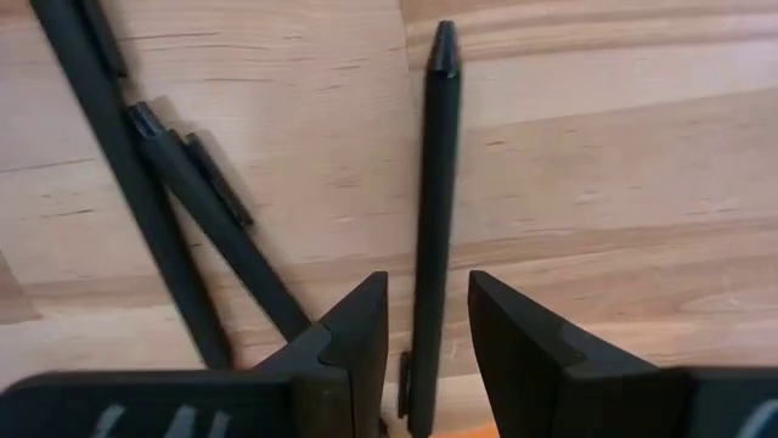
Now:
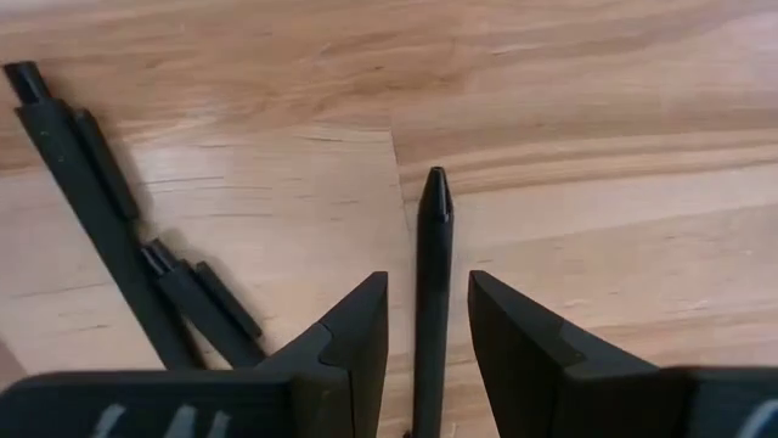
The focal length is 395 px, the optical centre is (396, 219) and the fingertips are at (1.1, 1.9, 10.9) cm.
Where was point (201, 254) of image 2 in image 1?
[191, 125]
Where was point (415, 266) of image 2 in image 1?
[419, 148]
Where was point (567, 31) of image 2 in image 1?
out of view
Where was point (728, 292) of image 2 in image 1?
[755, 192]
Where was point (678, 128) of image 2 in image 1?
out of view
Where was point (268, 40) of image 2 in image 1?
out of view
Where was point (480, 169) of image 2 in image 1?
[491, 32]
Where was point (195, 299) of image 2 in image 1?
[183, 176]
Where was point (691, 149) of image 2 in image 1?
[722, 12]
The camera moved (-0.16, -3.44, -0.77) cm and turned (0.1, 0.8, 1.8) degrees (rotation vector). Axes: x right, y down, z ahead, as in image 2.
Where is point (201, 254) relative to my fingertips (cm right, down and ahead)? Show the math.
Match in image 1: (191, 125)
Lens distortion: small
With the camera's turn undone = (191, 125) rotated by (-0.1, -0.8, -1.8) degrees = (181, 132)
Shift in y = 132 − 254 = -122 px
Pixels from centre = 132 − 219 = -87 px
Depth = (focal length × move down − pixels from centre × move ahead) / shift = (395 × (-3.44) − (-87) × (-0.77)) / (-122) = (-1358.8 − 66.99) / (-122) = -1425.79 / (-122) = 11.7 cm
Right of the camera = (x − centre x) × depth / focal length = (201 − 396) × 11.7 / 395 = -5.8 cm
Down from the camera = (y − centre y) × depth / focal length = (254 − 219) × 11.7 / 395 = 1.0 cm
From the fingertips = (right, down, depth) − fingertips = (-5.8, 1.0, 11.7) − (1.1, 1.9, 10.9) = (-6.9, -0.9, 0.8) cm
Would closing now pinch that exact spot? no
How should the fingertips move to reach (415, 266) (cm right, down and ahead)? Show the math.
Match in image 1: (419, 148)
Lens distortion: small
With the camera's turn undone = (419, 148) rotated by (-0.1, -0.8, -1.8) degrees = (411, 148)
Shift in y = 148 − 266 = -118 px
Pixels from centre = 148 − 219 = -71 px
Depth = (focal length × move down − pixels from centre × move ahead) / shift = (395 × (-3.44) − (-71) × (-0.77)) / (-118) = (-1358.8 − 54.67) / (-118) = -1413.47 / (-118) = 12.0 cm
Right of the camera = (x − centre x) × depth / focal length = (415 − 396) × 12.0 / 395 = 0.6 cm
Down from the camera = (y − centre y) × depth / focal length = (266 − 219) × 12.0 / 395 = 1.4 cm
From the fingertips = (right, down, depth) − fingertips = (0.6, 1.4, 12.0) − (1.1, 1.9, 10.9) = (-0.5, -0.5, 1.1) cm
Would closing now pinch that exact spot? maybe
